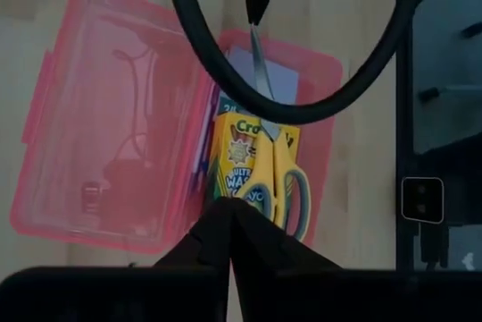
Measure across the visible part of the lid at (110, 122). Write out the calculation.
Real span: about 15.7 cm
Endpoints: (31, 105), (196, 142)
Span in the image = sqrt((196 - 31)^2 + (142 - 105)^2) = 169 px
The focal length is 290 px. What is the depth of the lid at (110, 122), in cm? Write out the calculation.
Depth = focal length * real span / span in the image = 290 * 15.7 / 169 = 26.9 cm
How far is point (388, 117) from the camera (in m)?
0.32
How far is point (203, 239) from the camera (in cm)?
7.1
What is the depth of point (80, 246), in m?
0.27
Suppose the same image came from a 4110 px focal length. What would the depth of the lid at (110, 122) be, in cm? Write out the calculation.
Depth = focal length * real span / span in the image = 4110 * 15.7 / 169 = 381.8 cm
